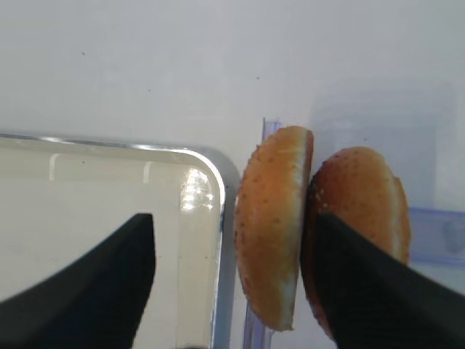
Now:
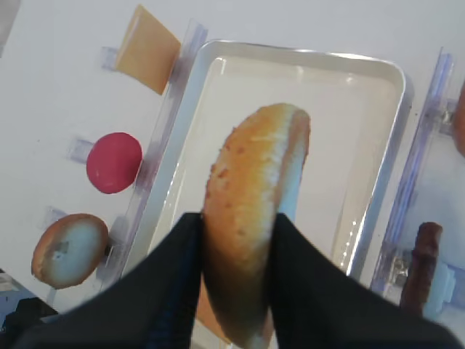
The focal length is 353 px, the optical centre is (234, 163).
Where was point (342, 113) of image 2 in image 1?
hidden
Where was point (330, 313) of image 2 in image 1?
on the gripper
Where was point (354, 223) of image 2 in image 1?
out of view
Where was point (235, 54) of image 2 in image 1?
out of view
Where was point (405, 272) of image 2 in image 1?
out of view
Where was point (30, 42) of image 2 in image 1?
out of view
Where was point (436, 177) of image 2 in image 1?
hidden
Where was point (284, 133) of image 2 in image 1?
moved
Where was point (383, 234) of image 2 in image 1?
out of view
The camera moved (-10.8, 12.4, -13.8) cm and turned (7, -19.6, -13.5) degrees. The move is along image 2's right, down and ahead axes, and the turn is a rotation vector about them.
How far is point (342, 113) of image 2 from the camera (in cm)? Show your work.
Same point in image 1: hidden, so can't triangulate
Depth by eye ≈ 38.6 cm
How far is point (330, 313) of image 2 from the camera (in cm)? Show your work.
Same point in image 1: it moves with the camera, so can't triangulate
Depth by eye ≈ 6.2 cm
